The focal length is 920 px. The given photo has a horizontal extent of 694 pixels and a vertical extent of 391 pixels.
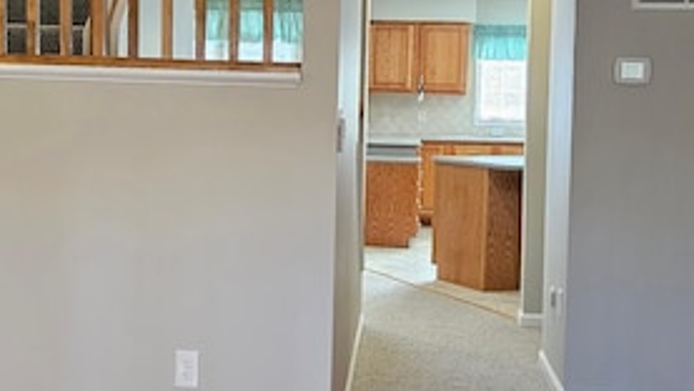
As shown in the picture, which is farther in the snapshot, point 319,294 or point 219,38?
point 219,38

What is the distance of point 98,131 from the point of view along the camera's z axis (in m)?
2.84

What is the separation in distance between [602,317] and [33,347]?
2.27 metres

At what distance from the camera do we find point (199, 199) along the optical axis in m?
2.87

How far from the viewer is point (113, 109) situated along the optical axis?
2.83 metres

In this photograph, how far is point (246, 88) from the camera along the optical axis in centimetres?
281

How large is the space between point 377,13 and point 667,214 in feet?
18.9

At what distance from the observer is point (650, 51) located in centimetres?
378

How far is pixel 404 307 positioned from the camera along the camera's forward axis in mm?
5685

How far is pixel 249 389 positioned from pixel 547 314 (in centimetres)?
197

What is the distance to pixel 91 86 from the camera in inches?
111

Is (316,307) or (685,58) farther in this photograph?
(685,58)

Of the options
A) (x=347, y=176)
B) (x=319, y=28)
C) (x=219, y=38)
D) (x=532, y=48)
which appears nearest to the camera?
(x=319, y=28)

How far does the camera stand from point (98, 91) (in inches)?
111

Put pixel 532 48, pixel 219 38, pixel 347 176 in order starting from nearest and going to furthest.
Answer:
1. pixel 347 176
2. pixel 532 48
3. pixel 219 38

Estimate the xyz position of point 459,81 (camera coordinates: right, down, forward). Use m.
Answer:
(1.12, -1.15, 9.27)

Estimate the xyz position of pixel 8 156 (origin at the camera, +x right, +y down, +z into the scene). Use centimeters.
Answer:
(-107, -12, 285)

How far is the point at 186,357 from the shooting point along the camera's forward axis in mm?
2913

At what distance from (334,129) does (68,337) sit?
1072mm

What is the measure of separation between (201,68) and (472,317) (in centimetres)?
313

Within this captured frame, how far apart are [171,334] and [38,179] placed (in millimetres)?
646

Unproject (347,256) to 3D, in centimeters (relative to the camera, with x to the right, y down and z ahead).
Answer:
(0, 24, 363)

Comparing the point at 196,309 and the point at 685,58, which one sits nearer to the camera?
the point at 196,309
